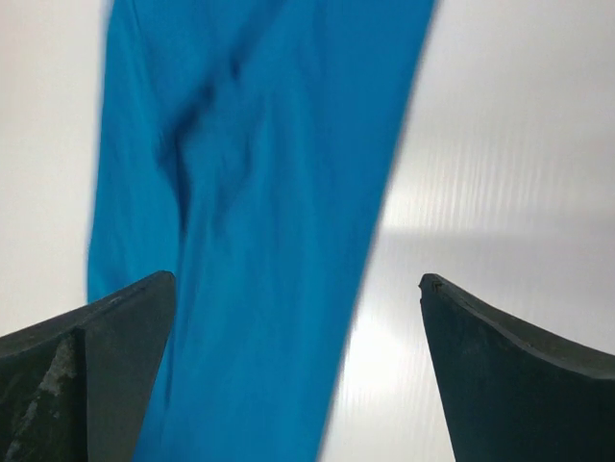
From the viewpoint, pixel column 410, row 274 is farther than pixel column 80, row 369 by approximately 15.9cm.
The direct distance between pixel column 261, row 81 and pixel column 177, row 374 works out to 22.5cm.
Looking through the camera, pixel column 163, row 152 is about 30.6cm away.
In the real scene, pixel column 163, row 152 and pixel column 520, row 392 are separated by 28.4cm, point to point.
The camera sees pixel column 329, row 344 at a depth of 27.0cm.
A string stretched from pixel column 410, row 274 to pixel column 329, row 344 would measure 7.1cm.
